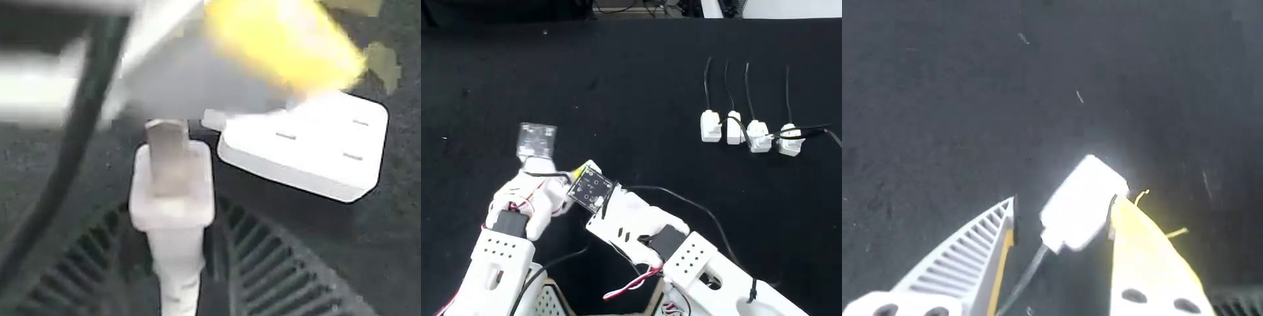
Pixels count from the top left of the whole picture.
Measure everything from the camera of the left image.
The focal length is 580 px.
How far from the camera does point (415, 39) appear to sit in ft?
0.70

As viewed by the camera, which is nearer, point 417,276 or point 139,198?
point 139,198

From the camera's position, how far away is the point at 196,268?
0.421ft

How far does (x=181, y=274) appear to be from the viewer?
12.7cm

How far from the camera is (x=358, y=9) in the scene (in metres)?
0.21

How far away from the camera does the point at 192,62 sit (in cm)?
8.5

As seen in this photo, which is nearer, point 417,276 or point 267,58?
point 267,58

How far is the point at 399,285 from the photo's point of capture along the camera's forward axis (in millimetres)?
186

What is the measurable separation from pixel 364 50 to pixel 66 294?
0.15 meters

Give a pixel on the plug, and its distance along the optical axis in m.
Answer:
(171,204), 0.116 m

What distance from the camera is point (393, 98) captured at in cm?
20.4

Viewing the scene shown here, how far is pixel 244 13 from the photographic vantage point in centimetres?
8.2

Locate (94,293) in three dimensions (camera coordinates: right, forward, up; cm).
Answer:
(-1.9, 9.7, -2.2)

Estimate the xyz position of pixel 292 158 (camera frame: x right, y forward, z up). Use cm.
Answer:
(2.4, 17.2, 0.0)

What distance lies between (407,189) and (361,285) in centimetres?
3.7

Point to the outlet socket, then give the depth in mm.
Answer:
(309, 147), 173 mm

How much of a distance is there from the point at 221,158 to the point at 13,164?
2.50 inches

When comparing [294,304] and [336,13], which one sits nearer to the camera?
[294,304]
